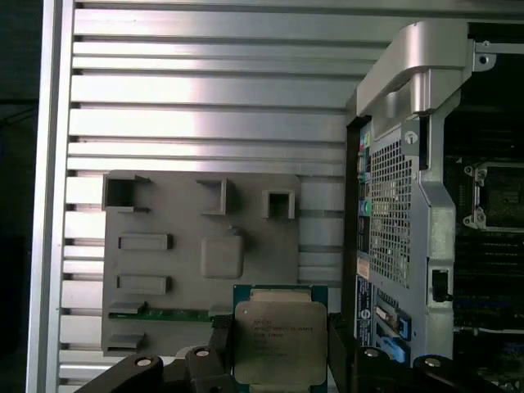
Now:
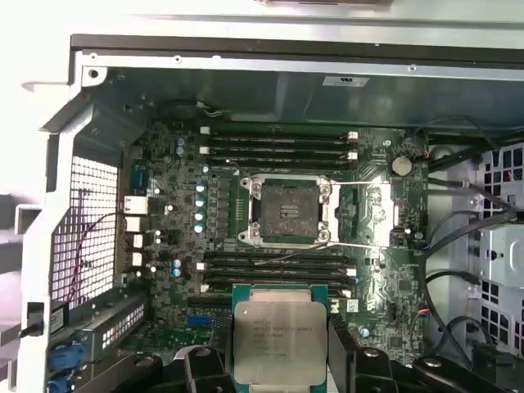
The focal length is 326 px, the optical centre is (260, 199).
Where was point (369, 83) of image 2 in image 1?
out of view
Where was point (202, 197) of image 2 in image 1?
hidden
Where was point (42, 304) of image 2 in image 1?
[445, 273]
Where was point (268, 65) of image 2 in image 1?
out of view
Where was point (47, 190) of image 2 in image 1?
[421, 168]
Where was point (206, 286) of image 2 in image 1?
hidden
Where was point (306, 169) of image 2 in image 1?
out of view
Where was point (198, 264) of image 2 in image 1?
hidden
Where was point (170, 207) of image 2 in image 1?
hidden
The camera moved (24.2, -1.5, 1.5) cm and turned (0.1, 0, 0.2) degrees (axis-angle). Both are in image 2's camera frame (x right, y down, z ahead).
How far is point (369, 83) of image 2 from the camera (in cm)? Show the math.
Same point in image 1: out of view, so can't triangulate
Estimated depth ≈ 22.3 cm
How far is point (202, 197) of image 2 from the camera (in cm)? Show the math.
Same point in image 1: hidden, so can't triangulate
Estimated depth ≈ 33.5 cm
